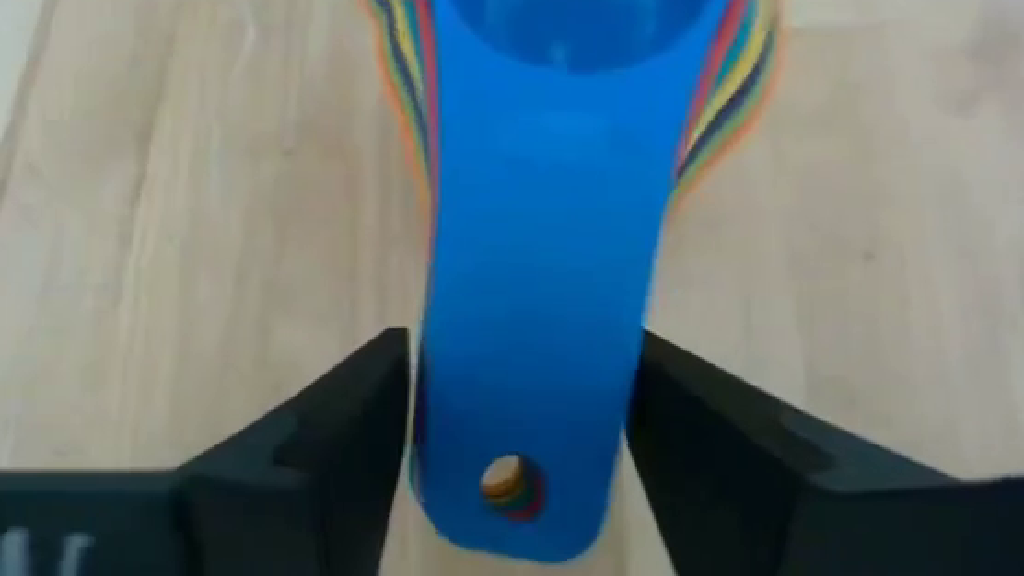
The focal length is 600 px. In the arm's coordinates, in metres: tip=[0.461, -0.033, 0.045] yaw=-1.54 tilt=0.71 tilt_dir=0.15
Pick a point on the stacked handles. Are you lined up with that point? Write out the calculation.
Stacked handles: at (533, 311)
Going straight down, the gripper lands at: (509, 350)
Error right in the image ≈ 0.003 m
Error up in the image ≈ 0.001 m
Image right, in the arm's axes = (cos(yaw), sin(yaw)) = (cos(-1.54), sin(-1.54)) = (0.031, -1.000)
Image up, in the arm's axes = (-sin(yaw), cos(yaw)) = (1.000, 0.031)
Move = error right × image right + error up × image up = 0.003 × (0.031, -1.000) + 0.001 × (1.000, 0.031) = (0.001, -0.003) m
Goal = tip + move = (0.461, -0.033) + (0.001, -0.003) = (0.462, -0.036) m
Distance to move = √(0.001² + (-0.003)²) = 0.003 m
Lined up (within 0.02 m)? 0.003 < 0.02, so yes
